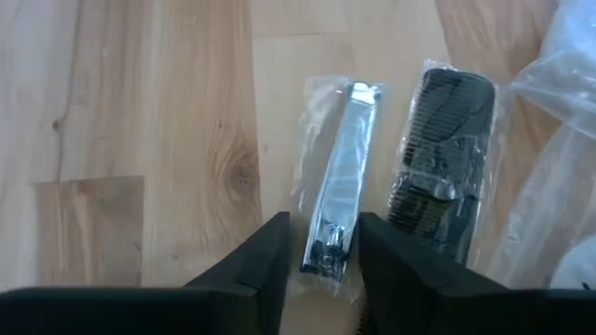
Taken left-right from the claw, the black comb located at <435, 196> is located 4.0 centimeters right.
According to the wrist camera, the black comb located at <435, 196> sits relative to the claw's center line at 0.8 centimeters up.
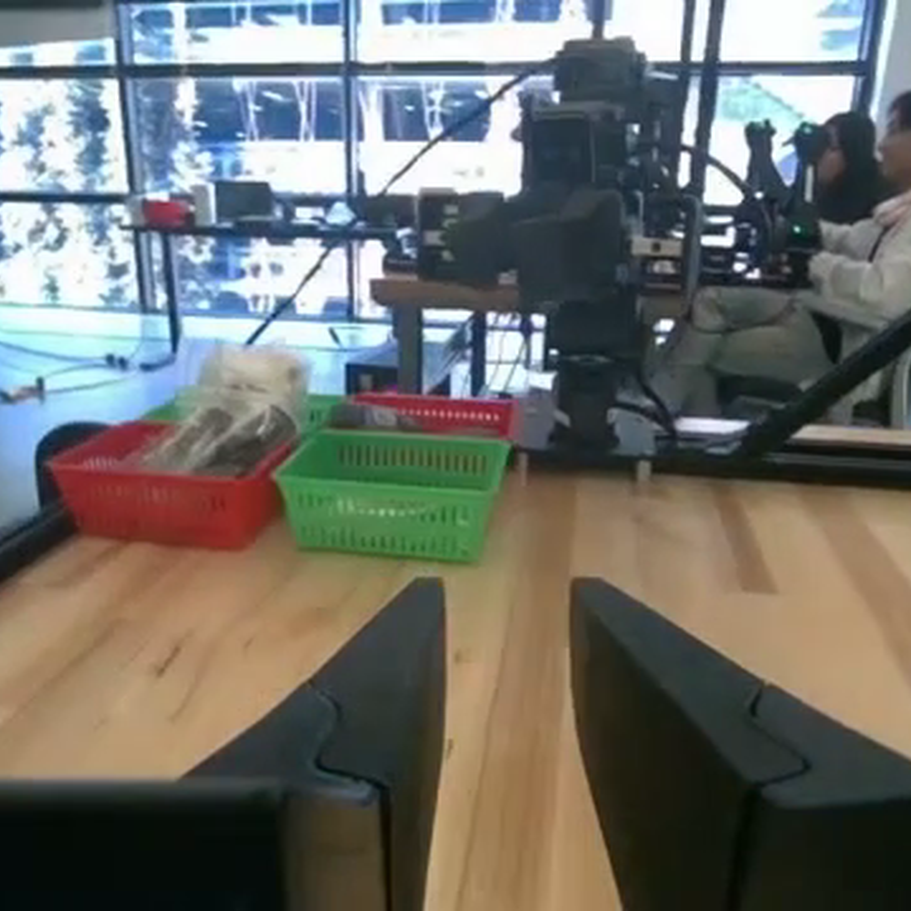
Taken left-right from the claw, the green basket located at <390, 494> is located 4.6 centimeters left.
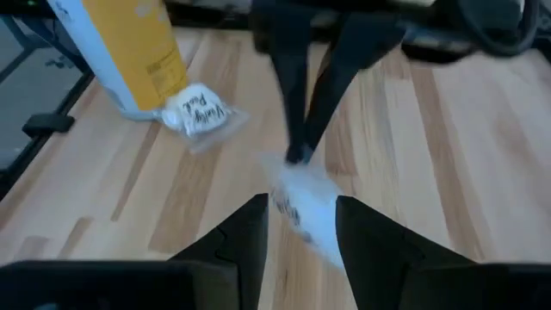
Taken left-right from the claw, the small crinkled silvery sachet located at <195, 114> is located 11.1 centimeters left.
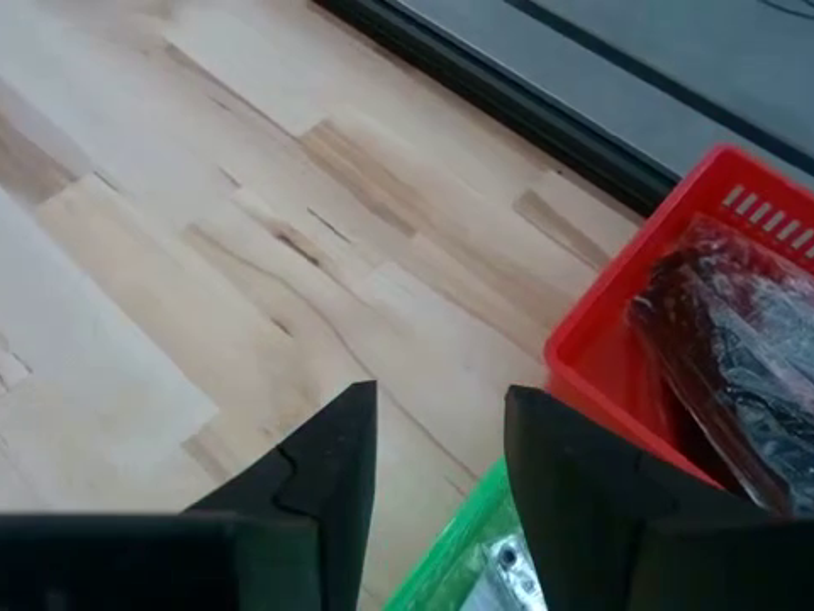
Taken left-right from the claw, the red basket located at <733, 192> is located 15.3 centimeters right.
